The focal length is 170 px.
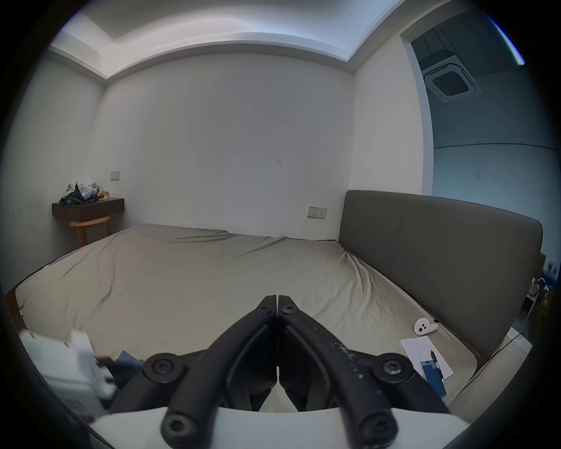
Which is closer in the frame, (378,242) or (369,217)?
(378,242)

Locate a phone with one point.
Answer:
(434, 379)

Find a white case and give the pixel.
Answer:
(423,326)

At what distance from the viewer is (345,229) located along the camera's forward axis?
55.29 inches

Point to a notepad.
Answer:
(420, 350)

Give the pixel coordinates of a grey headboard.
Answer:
(440, 257)

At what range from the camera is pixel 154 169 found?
122.6cm

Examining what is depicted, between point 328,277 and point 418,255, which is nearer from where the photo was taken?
point 418,255

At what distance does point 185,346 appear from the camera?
12.65 inches

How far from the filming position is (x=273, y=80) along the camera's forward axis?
1.181 metres

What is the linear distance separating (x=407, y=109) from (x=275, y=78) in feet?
3.910

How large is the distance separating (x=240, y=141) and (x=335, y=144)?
0.858 m

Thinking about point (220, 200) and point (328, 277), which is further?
point (220, 200)

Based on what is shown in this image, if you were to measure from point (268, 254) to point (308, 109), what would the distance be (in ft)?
4.351

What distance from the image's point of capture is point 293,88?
121.8cm

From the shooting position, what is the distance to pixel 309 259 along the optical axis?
1.054 meters

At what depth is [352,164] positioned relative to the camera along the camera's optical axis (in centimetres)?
141.0

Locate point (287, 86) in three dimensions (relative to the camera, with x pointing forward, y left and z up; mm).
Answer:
(1211, -68, 1302)

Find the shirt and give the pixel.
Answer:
[129,360]

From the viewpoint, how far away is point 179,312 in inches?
17.40

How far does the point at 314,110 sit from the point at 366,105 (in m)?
0.493

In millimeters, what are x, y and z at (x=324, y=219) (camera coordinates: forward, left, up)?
(1517, -410, 57)
